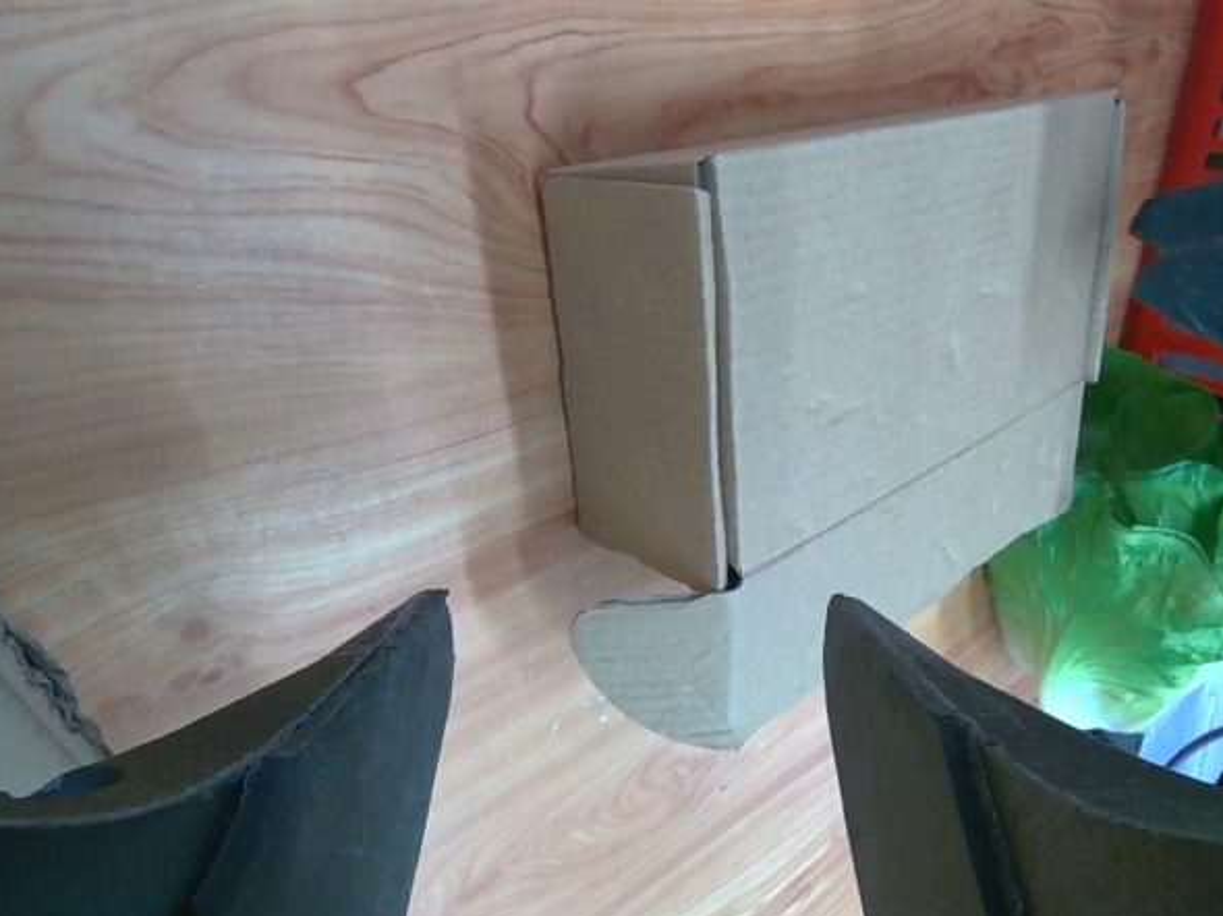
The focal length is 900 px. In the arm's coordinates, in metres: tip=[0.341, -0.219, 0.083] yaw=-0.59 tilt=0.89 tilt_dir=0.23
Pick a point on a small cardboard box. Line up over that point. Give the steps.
Small cardboard box: pixel (832, 289)
Where the gripper would land: (422, 508)
Offset right in the image ~ 0.073 m
Offset up in the image ~ 0.050 m
Image right, in the arm's axes = (cos(yaw), sin(yaw)) = (cos(-0.59), sin(-0.59)) = (0.831, -0.556)
Image up, in the arm's axes = (-sin(yaw), cos(yaw)) = (0.556, 0.831)
Move = offset right * image right + offset up * image up = 0.073 * (0.831, -0.556) + 0.050 * (0.556, 0.831) = (0.088, 0.001) m
New position = tip + move = (0.341, -0.219) + (0.088, 0.001) = (0.429, -0.218) m
Length of the move = sqrt(0.088**2 + 0.001**2) = 0.088 m
Already lined up (within 0.02 m)? 0.088 >= 0.02, so no
